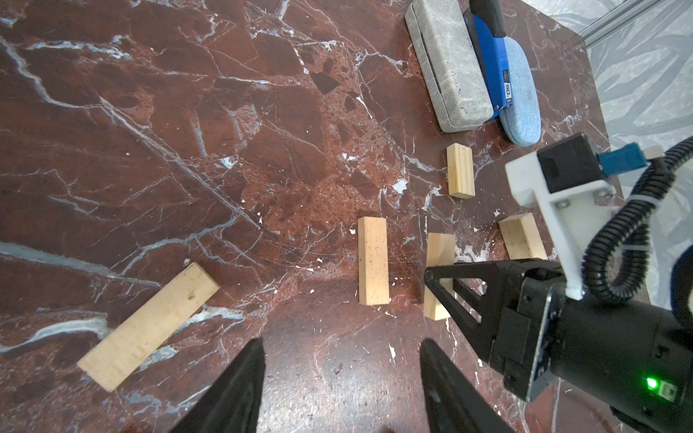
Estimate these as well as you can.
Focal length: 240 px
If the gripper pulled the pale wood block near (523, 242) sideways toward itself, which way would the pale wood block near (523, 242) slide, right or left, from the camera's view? left
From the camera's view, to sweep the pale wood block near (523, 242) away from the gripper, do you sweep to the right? yes
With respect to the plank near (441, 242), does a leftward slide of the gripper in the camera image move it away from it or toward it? away from it
